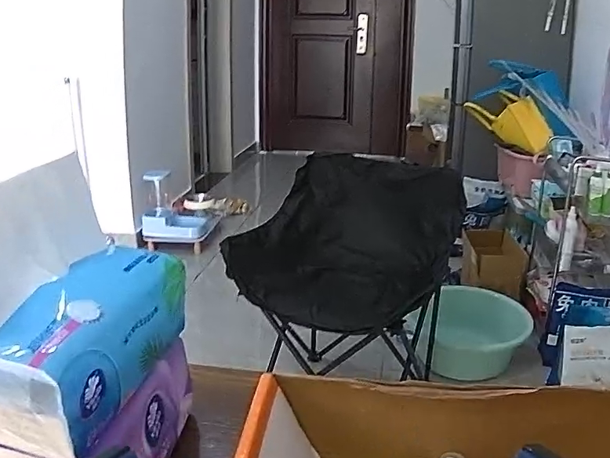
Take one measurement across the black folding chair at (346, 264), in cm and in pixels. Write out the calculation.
Real size ≈ 55.0 cm
Edges: (221, 256), (449, 272)
Size in the image = √((449 − 221)² + (272 − 256)²) = 229 px
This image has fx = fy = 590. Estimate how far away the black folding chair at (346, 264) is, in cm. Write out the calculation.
Depth = focal length × real size ÷ size in the image = 590 × 55.0 ÷ 229 = 141.7 cm
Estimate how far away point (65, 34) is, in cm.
220.9
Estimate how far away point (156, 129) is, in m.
2.74
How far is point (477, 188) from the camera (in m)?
2.67
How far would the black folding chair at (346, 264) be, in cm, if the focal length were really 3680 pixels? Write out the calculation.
Depth = focal length × real size ÷ size in the image = 3680 × 55.0 ÷ 229 = 883.8 cm
